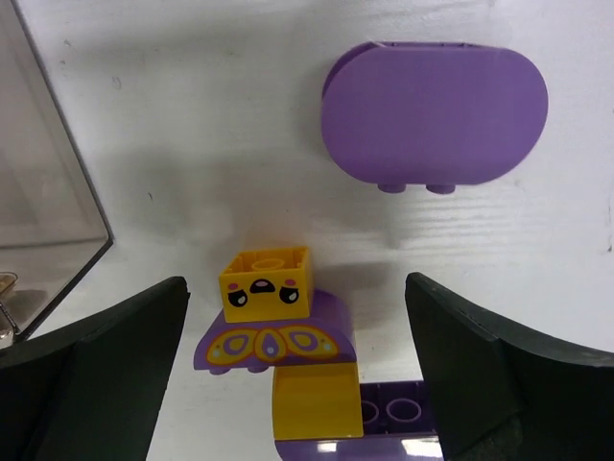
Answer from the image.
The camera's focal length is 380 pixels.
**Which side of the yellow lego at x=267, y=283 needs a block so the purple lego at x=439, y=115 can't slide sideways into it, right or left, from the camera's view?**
right

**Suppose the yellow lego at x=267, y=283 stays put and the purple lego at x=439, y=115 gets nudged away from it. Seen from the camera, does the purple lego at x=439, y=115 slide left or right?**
right

